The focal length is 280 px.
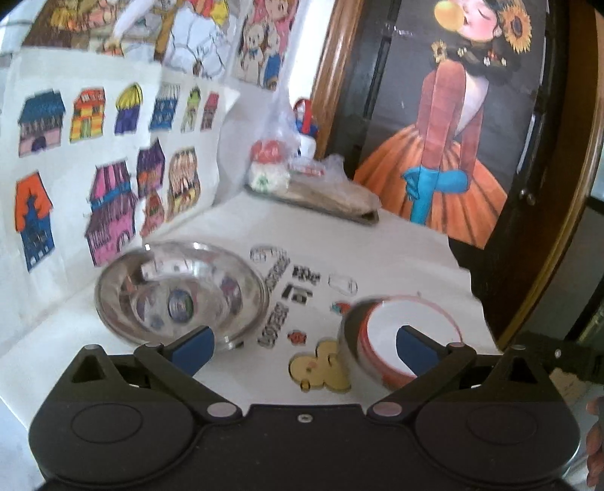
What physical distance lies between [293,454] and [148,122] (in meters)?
0.334

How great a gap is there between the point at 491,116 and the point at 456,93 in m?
0.158

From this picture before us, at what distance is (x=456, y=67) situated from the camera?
70.8 centimetres

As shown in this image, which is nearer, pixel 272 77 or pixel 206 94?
pixel 206 94

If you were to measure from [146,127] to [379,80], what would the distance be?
2.732 ft

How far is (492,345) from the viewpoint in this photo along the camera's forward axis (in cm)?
31.8

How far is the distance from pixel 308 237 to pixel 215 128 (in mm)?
244

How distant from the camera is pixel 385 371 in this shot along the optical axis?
184 mm

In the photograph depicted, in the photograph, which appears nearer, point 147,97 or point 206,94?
point 147,97

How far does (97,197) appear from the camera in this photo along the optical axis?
0.223m

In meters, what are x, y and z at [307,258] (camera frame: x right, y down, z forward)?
(0.004, -0.004, 0.413)

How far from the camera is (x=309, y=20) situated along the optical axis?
567 mm

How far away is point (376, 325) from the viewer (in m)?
0.221

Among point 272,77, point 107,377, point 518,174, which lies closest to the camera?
point 107,377

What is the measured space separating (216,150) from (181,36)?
0.744 feet

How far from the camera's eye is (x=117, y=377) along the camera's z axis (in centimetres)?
6.2

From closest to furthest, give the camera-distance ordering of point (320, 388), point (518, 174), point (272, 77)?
point (320, 388) < point (272, 77) < point (518, 174)

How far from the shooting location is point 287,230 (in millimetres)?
482

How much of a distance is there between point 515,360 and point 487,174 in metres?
1.063

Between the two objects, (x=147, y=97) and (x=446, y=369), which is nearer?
(x=446, y=369)

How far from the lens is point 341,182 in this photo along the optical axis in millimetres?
600

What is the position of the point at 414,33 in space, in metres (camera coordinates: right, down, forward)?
(0.379, -0.786, 0.683)

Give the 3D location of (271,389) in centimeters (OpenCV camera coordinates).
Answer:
(-2.6, 10.2, 20.8)
